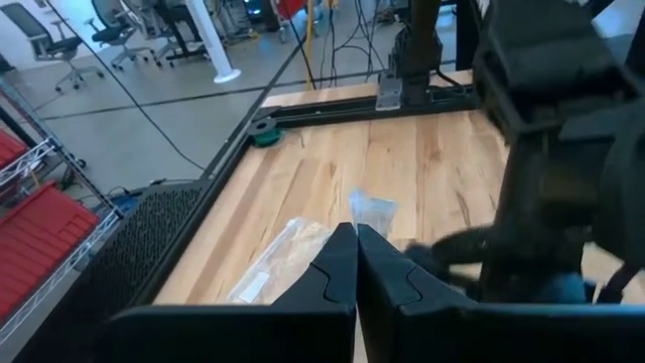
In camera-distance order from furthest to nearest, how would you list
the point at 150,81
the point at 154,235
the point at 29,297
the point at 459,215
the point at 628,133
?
the point at 150,81
the point at 29,297
the point at 154,235
the point at 459,215
the point at 628,133

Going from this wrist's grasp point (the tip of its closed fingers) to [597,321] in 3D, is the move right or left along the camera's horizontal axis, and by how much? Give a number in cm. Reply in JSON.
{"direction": "right", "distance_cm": 1.9}

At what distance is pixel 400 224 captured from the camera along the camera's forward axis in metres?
0.463

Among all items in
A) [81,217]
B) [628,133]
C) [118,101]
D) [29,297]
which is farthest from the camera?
[118,101]

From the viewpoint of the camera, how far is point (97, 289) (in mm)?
710

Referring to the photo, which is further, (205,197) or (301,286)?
(205,197)

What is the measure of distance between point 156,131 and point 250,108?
854 millimetres

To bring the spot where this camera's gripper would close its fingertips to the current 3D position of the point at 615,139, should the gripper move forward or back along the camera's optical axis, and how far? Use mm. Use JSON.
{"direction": "forward", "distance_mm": 46}

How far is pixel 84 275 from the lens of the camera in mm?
755

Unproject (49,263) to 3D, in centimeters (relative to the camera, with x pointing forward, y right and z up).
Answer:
(107.4, -91.6, -26.3)

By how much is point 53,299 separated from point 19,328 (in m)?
0.100

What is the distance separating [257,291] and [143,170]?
2252mm

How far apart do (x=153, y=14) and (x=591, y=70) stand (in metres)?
4.496

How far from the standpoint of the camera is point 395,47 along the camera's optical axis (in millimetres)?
609

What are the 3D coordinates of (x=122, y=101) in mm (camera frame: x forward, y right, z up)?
(3488, -2184, 897)

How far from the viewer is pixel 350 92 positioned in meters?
0.785

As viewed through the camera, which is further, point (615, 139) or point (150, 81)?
point (150, 81)

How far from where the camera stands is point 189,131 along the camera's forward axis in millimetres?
2643

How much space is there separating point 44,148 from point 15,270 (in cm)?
39.3

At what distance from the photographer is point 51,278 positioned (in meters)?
1.066

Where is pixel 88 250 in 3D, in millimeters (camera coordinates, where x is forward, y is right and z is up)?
(1156, -848, -236)

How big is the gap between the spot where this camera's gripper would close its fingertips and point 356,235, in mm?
16

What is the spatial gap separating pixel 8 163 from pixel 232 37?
3.467 m

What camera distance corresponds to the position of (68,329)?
2.112ft

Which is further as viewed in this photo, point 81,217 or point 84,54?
point 84,54

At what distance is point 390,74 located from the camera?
773mm

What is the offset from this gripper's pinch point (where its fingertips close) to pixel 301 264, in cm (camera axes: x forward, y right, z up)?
(33.8, -4.2, -9.1)
